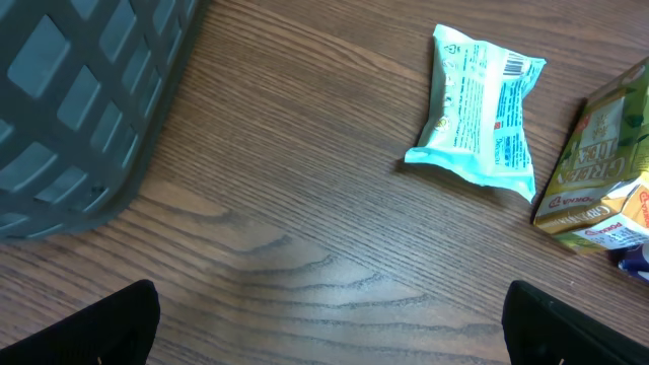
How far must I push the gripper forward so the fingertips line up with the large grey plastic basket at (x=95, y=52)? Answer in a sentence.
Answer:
The fingertips would come level with the large grey plastic basket at (x=95, y=52) after a forward move of 61 millimeters.
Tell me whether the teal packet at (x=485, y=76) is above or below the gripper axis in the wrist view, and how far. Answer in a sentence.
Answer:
Looking through the wrist camera, the vertical separation between the gripper's forward line and the teal packet at (x=485, y=76) is 38 millimeters up.
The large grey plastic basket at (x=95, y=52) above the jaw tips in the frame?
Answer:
Yes.
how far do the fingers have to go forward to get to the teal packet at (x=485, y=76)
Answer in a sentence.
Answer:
The forward distance from the fingertips along the gripper's axis to the teal packet at (x=485, y=76) is 174 millimeters.
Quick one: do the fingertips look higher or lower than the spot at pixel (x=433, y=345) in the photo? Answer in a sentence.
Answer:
The fingertips are higher in the photo.
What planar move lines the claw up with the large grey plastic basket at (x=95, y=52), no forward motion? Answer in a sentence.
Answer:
Aiming the tool tip at the large grey plastic basket at (x=95, y=52) without moving forward requires 86 millimeters to the left and 63 millimeters up.
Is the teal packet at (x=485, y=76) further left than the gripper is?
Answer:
no
